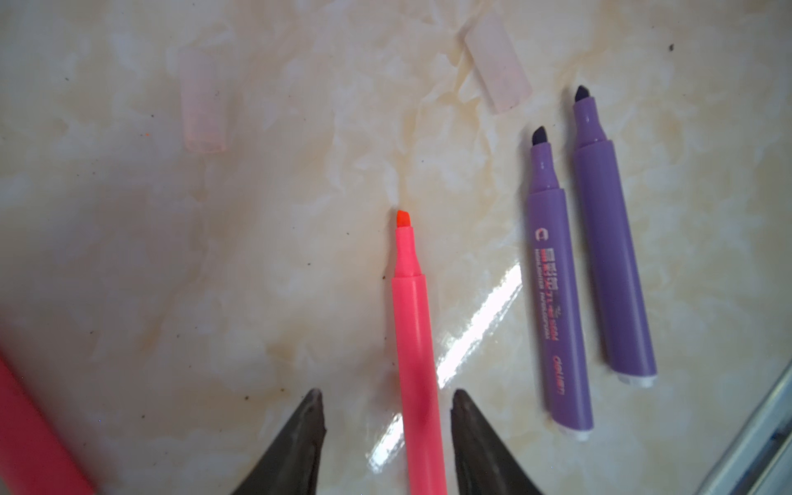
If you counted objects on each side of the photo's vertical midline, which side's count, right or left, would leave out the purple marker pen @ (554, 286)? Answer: Left.
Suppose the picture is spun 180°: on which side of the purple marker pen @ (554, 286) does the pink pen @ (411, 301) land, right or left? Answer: Right.
